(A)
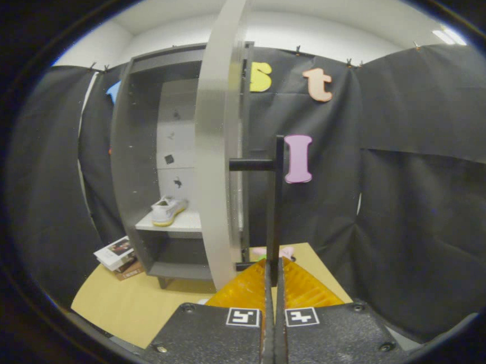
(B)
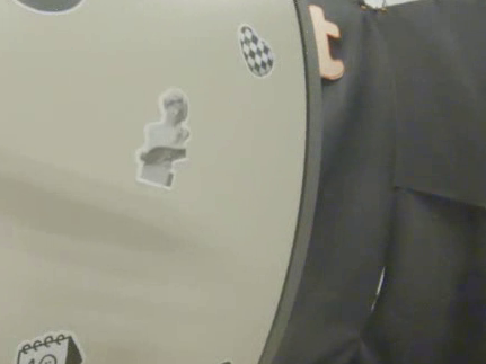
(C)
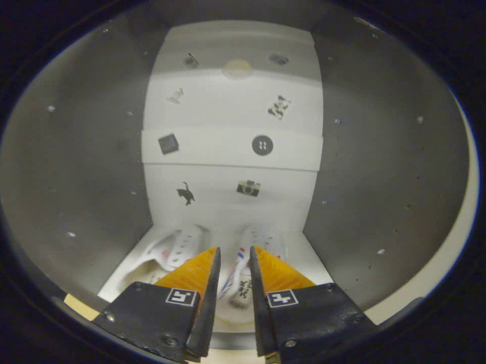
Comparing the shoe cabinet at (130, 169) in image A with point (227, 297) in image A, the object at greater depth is the shoe cabinet at (130, 169) in image A.
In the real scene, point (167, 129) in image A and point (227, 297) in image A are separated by 33.9 centimetres, point to point.
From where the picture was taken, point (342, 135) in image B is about 110.6 centimetres away.
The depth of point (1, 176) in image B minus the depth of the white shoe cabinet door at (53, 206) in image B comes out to -2.4 centimetres.
